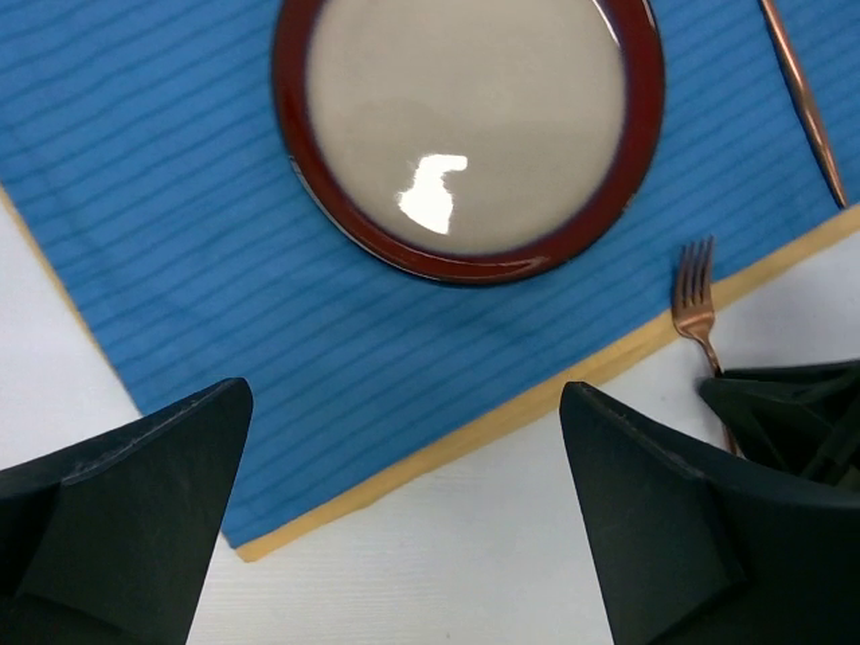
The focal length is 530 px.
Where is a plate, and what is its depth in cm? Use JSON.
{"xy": [473, 137], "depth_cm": 28.0}
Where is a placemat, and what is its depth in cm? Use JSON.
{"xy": [151, 182], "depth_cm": 26.3}
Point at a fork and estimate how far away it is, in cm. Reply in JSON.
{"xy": [694, 316], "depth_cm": 30.6}
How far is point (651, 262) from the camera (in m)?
0.299
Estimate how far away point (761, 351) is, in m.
0.319
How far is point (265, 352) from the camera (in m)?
0.276
